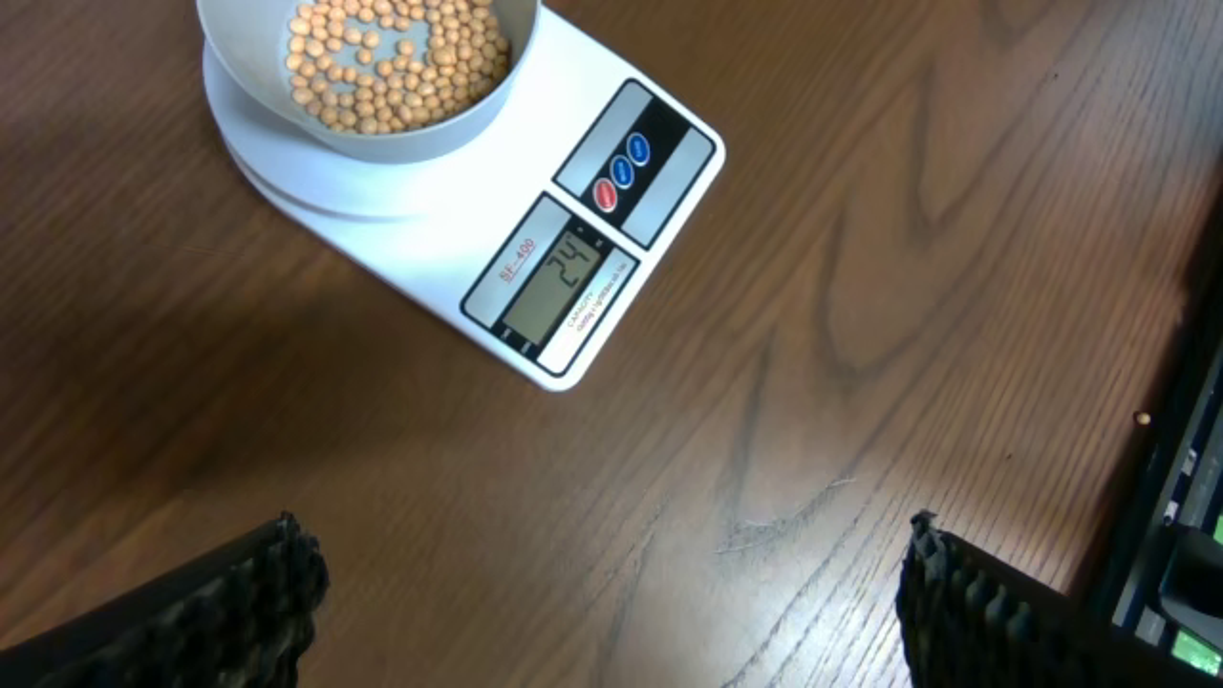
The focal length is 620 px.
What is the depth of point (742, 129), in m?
0.327
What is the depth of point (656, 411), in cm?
29.5
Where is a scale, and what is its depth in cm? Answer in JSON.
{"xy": [516, 230], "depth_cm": 27.7}
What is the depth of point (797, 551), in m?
0.293
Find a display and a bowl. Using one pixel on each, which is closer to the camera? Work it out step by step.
Display: at (545, 297), depth ≈ 27.8 cm
Bowl: at (253, 44), depth ≈ 23.3 cm
Depths: 23.3 < 27.8
Closer: bowl
